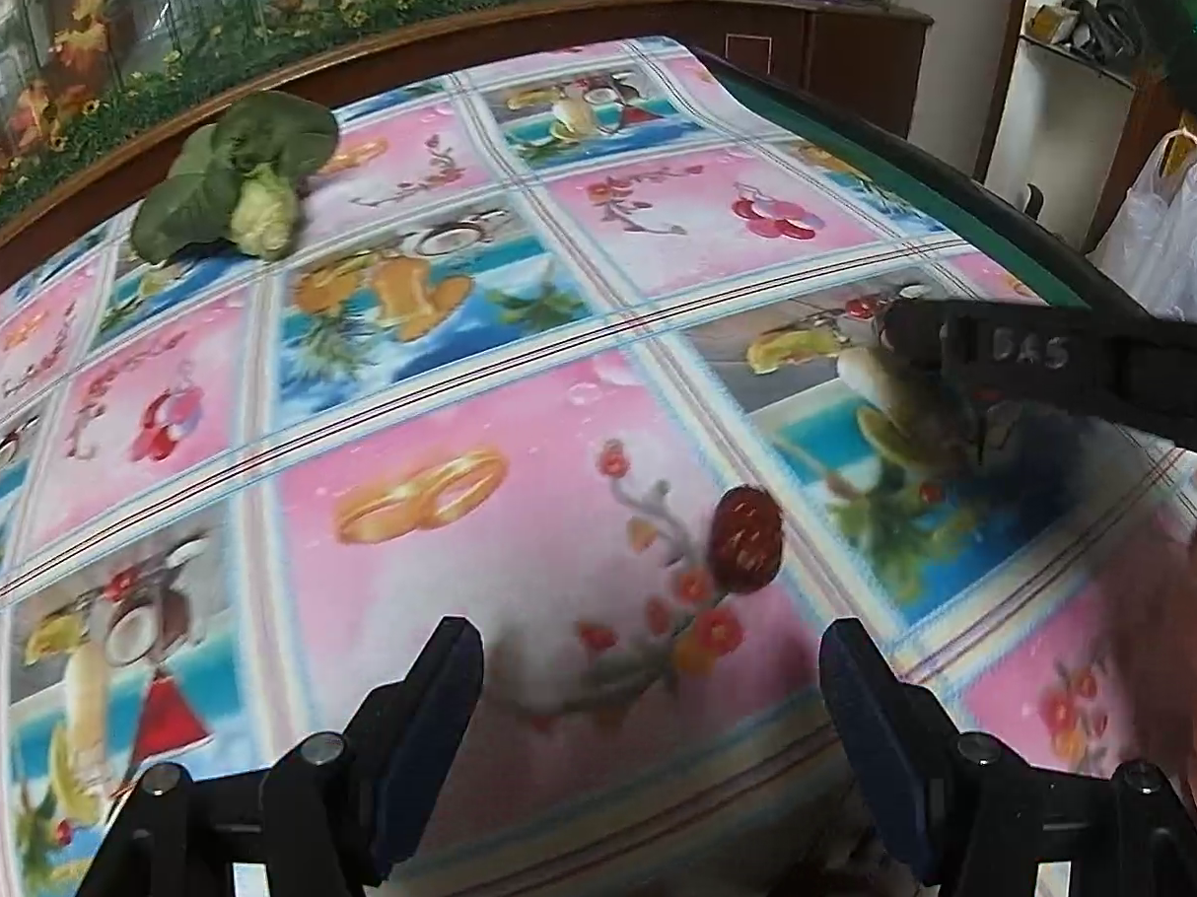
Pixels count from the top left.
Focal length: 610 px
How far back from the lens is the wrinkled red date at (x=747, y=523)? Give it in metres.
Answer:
0.142 metres
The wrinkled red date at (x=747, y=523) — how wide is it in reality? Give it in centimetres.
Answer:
1.8 centimetres
